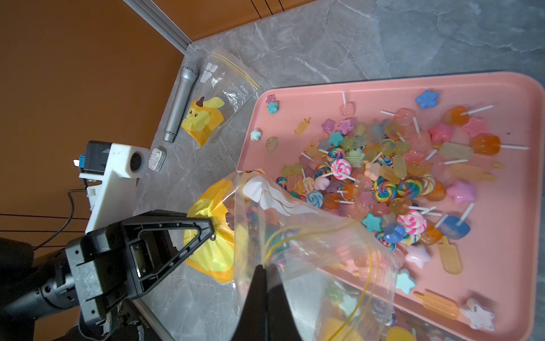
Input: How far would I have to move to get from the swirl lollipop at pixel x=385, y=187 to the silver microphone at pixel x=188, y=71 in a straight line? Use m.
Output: 0.563 meters.
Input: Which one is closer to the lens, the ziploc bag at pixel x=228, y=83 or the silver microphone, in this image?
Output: The ziploc bag.
